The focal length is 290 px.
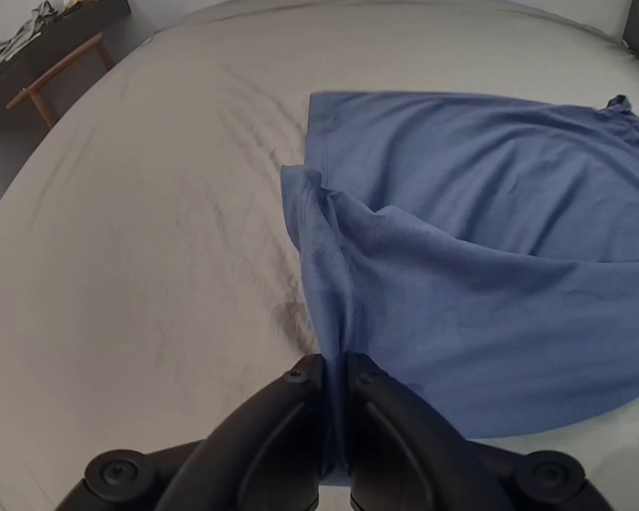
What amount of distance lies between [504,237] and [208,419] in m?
0.26

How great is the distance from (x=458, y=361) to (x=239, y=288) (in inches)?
6.29

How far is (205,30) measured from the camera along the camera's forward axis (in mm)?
617

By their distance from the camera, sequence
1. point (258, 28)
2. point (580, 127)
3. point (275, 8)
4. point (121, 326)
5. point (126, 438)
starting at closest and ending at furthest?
point (126, 438) → point (121, 326) → point (580, 127) → point (258, 28) → point (275, 8)

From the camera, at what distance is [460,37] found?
42.5 centimetres

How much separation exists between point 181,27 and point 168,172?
834 mm

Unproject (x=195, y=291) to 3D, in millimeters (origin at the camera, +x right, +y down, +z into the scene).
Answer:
(-98, 29, 218)

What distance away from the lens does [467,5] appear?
580 mm

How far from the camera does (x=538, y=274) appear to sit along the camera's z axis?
16.8 centimetres

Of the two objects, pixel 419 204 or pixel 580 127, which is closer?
pixel 419 204

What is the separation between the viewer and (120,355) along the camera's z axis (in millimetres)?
196

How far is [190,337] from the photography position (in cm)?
19.9

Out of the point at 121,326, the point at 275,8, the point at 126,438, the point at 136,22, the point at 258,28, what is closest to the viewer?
the point at 126,438

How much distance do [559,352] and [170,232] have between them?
0.33m

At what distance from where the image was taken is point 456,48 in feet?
1.30

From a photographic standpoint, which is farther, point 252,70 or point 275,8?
point 275,8

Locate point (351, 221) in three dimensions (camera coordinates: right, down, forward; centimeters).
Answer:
(2.2, -2.3, 19.7)

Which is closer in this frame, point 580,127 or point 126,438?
point 126,438

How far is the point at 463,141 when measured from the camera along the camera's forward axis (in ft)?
0.86

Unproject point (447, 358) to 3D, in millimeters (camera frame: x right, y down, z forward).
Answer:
(77, 65, 161)

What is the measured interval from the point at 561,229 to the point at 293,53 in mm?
478

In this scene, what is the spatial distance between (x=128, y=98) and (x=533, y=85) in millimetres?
733

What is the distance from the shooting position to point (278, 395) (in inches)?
3.25
